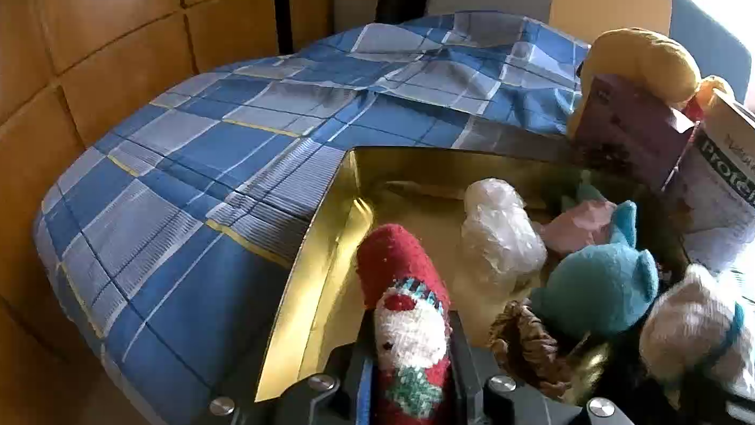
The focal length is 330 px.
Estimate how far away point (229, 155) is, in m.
0.339
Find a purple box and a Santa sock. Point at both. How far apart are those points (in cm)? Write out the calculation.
Purple box: pixel (630, 131), depth ≈ 23.7 cm
Santa sock: pixel (404, 290), depth ≈ 10.4 cm
Gap in the image plane ≈ 22.9 cm
Depth gap = 23.7 − 10.4 = 13.3 cm
Distance = √(gap in the image plane² + depth gap²) = √(22.9² + 13.3²) = 26.5 cm
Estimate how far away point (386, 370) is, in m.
0.085
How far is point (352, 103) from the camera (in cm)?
41.0
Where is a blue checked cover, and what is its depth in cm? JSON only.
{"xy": [170, 234], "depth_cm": 25.1}
